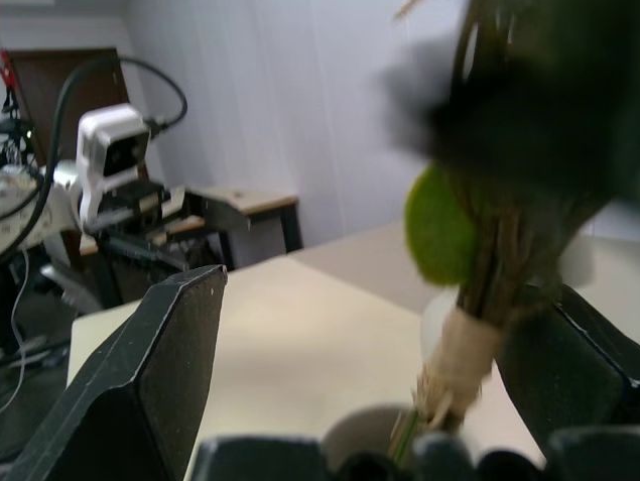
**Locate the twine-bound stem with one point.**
(x=457, y=356)

